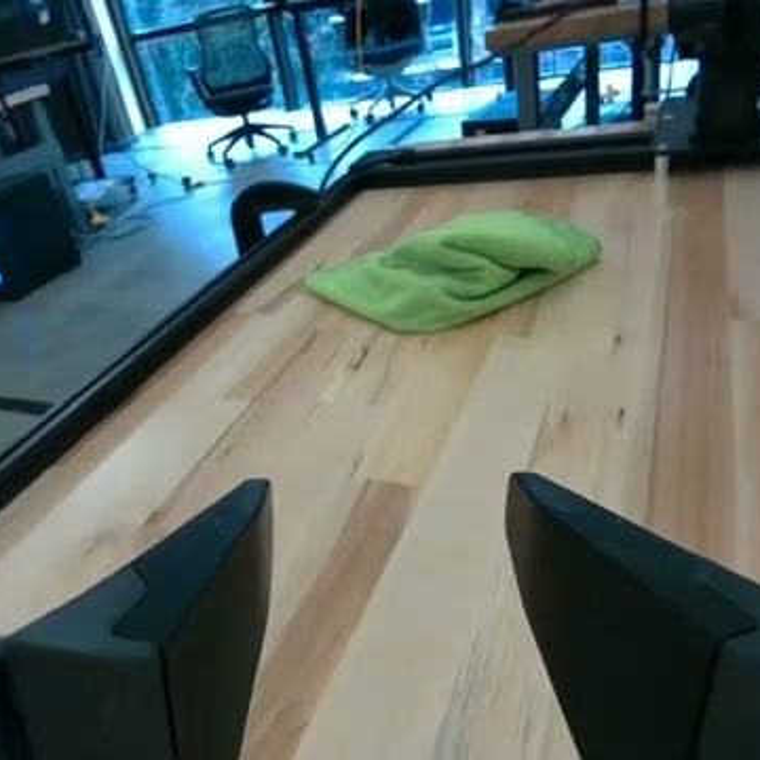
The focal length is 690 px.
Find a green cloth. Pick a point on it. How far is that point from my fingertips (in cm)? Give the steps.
Where the fingertips would meet: at (387, 506), depth ≈ 11.0 cm
Green cloth: at (488, 260), depth ≈ 45.4 cm
Ahead = object depth − fingertip depth = 45.4 − 11.0 = 34.4 cm
Right of the fingertips ≈ 9.9 cm
Down from the fingertips ≈ -10.3 cm
Straight-line distance = √(ahead² + right² + down²) = √(34.4² + 9.9² + (-10.3)²) = 37.2 cm
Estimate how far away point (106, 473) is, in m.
0.394
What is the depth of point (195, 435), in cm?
41.1
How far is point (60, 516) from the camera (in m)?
0.369
